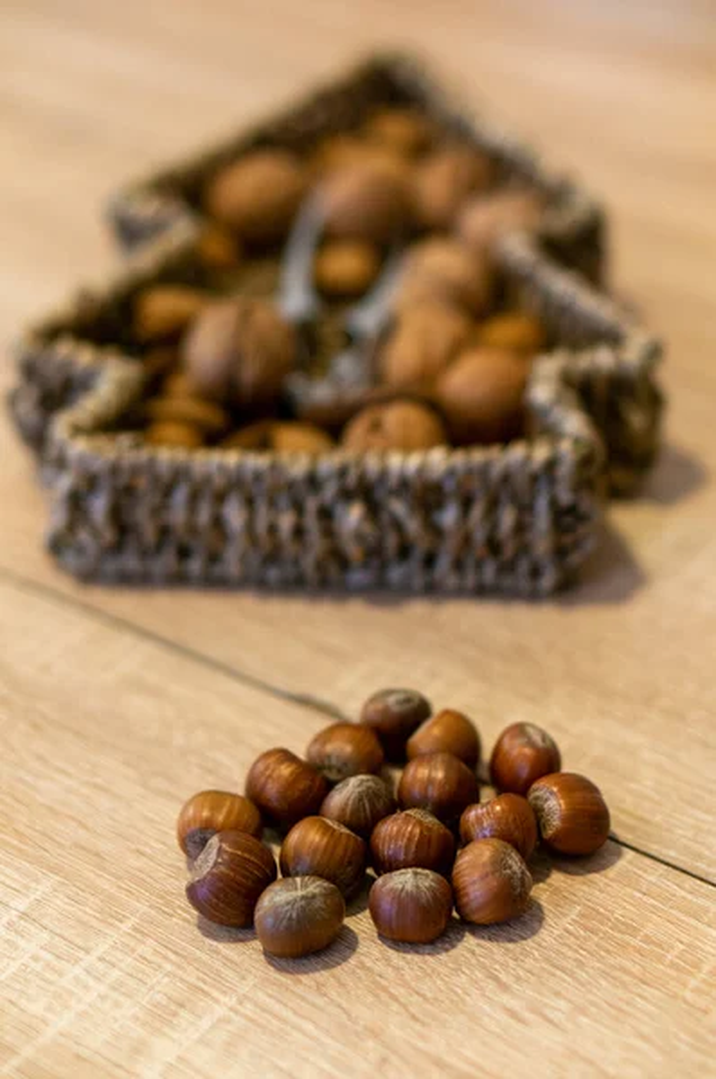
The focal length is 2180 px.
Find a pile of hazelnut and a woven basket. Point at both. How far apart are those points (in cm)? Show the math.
Pile of hazelnut: at (387, 829), depth: about 54.4 cm
Woven basket: at (340, 491), depth: about 62.4 cm
Gap across the image: about 8.7 cm
Depth gap = 62.4 - 54.4 = 8.0 cm
Straight-line distance = sqrt(gap across the image^2 + depth gap^2) = sqrt(8.7^2 + 8.0^2) = 11.8 cm
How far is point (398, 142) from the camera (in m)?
0.816
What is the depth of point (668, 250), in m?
0.810
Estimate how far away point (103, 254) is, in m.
0.823
